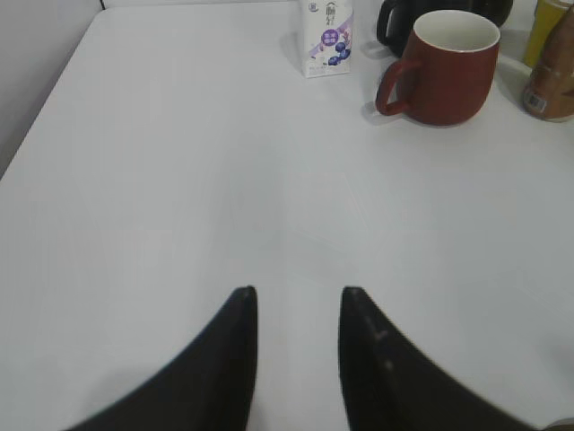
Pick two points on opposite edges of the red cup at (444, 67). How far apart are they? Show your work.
Physical size ≈ 8.6 cm
Opposite edges: (400, 57), (492, 78)
Size in pixels = √((492 - 400)² + (78 - 57)²) = 94 px
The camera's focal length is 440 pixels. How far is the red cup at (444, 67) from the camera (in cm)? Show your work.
Distance from the camera = focal length × physical size / size in pixels = 440 × 8.6 / 94 = 40.3 cm
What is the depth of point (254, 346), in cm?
11.0
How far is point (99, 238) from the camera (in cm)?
36.1
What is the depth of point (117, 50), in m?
0.564
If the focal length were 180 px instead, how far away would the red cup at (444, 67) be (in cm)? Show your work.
Distance from the camera = focal length × physical size / size in pixels = 180 × 8.6 / 94 = 16.5 cm
